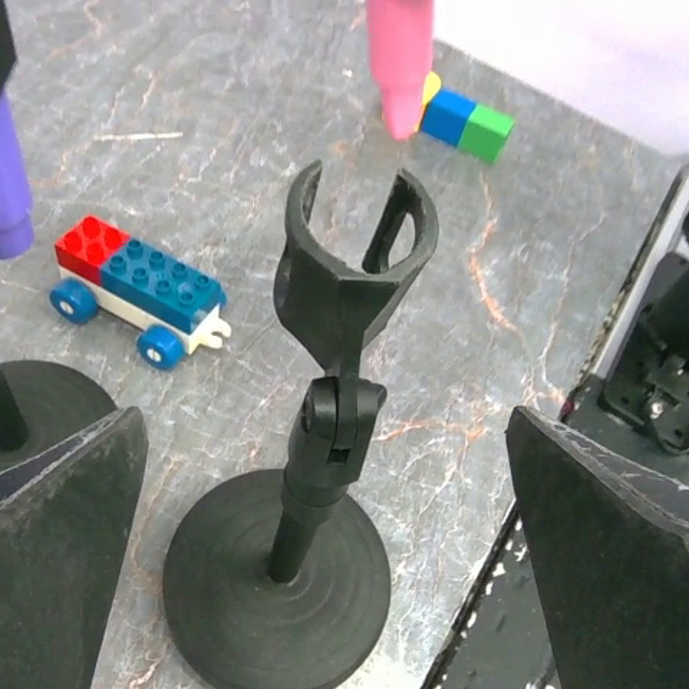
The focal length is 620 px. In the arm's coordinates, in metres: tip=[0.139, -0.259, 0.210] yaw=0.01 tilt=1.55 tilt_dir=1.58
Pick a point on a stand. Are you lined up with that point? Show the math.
Stand: pixel (277, 560)
Going straight down, the gripper lands at: (260, 622)
Offset right in the image ≈ 0.004 m
Offset up in the image ≈ 0.020 m
Image right, in the arm's axes = (cos(yaw), sin(yaw)) = (cos(0.01), sin(0.01)) = (1.000, 0.010)
Image up, in the arm's axes = (-sin(yaw), cos(yaw)) = (-0.010, 1.000)
Move = offset right × image right + offset up × image up = 0.004 × (1.000, 0.010) + 0.020 × (-0.010, 1.000) = (0.004, 0.020) m
Goal = tip + move = (0.139, -0.259) + (0.004, 0.020) = (0.143, -0.239) m
Length of the move = √(0.004² + 0.020²) = 0.02040 m
Lined up (within 0.02 m)? 0.02040 ≥ 0.02, so no
